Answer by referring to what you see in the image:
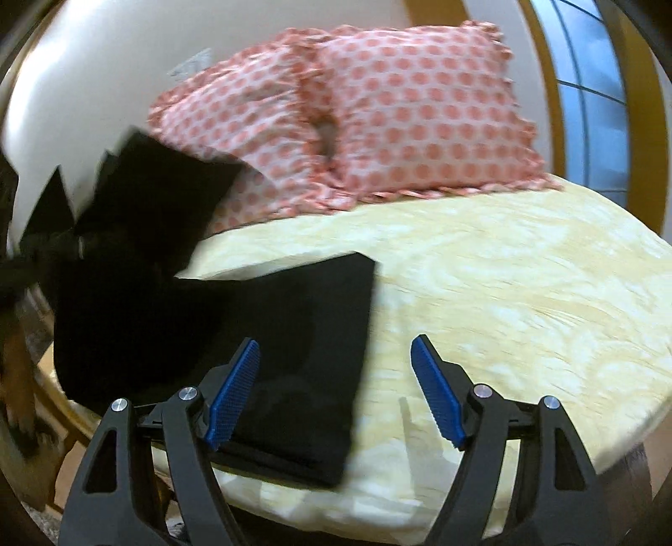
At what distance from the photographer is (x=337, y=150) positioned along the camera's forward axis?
51.0cm

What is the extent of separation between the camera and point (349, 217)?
1.380 ft

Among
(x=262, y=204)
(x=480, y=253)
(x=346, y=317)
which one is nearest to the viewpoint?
(x=346, y=317)

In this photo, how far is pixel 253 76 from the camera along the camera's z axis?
431 mm

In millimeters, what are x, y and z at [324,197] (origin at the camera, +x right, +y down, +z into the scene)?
(-19, -144, 475)

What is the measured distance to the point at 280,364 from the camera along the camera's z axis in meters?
0.18

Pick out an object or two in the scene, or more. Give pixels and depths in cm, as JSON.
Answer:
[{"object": "bed", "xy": [504, 294], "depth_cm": 18.6}, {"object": "pants", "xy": [293, 357], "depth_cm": 18.4}]

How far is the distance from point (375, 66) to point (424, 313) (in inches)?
17.37

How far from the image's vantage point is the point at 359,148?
44.4cm

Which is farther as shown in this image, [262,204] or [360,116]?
[262,204]

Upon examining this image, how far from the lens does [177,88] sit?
0.49m

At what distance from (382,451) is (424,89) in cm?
49.6

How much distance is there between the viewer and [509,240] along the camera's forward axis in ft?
0.83

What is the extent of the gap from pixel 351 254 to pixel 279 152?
0.32 meters

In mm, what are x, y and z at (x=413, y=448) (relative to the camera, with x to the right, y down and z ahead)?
(42, 92, 109)

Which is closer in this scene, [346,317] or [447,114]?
[346,317]

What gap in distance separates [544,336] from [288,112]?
0.55 metres

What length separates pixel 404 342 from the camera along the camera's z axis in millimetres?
176
